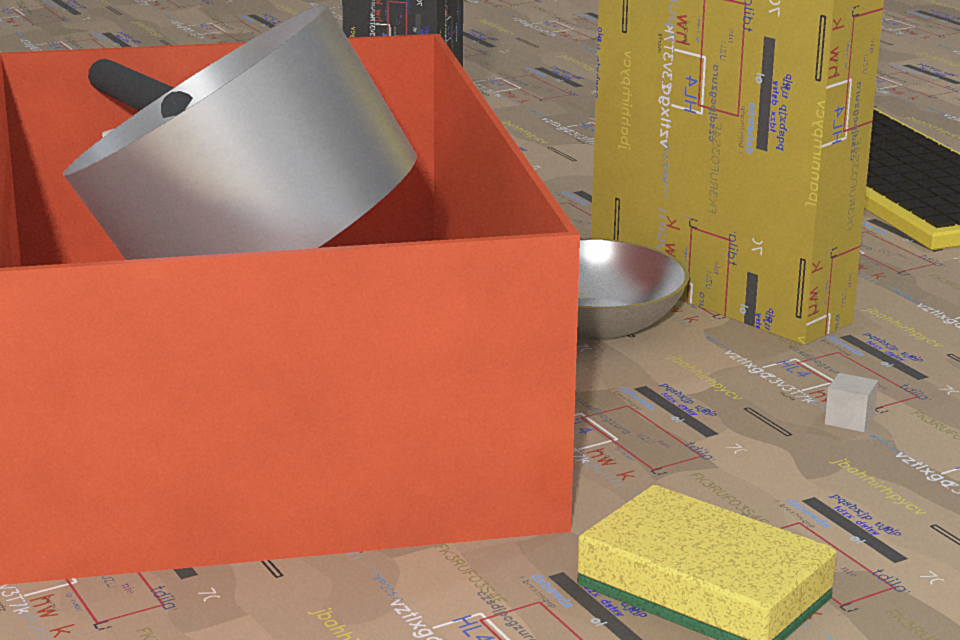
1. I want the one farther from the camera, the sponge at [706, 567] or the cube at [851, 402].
Comparing how far the sponge at [706, 567] and the cube at [851, 402] are from the camera, the farther is the cube.
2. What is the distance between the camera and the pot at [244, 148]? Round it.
The z-distance from the camera to the pot at [244, 148] is 0.93 meters.
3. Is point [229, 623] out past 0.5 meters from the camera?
Yes
